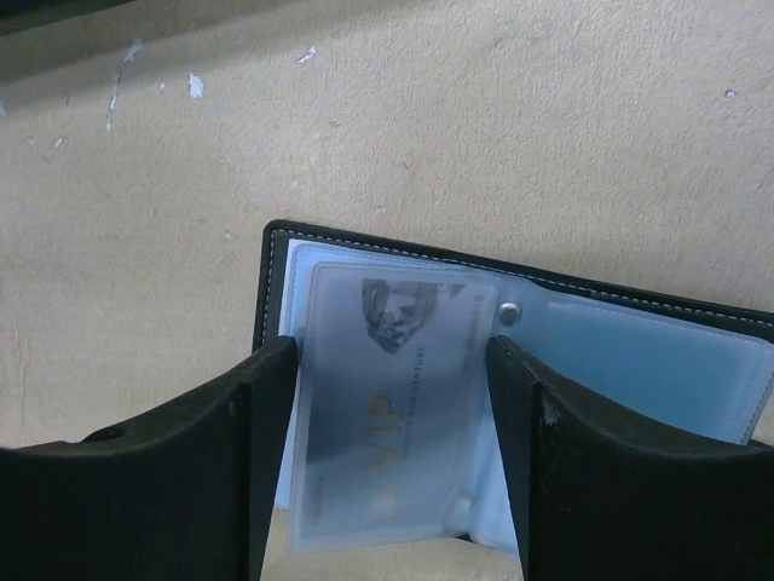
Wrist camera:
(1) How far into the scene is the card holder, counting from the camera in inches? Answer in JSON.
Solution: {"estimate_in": 6}
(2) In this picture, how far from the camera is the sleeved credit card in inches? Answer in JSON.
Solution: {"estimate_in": 6}
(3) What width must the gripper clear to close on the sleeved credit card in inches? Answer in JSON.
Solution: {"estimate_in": 2}
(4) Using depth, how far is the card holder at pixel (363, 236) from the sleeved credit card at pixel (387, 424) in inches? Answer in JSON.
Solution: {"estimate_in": 2}
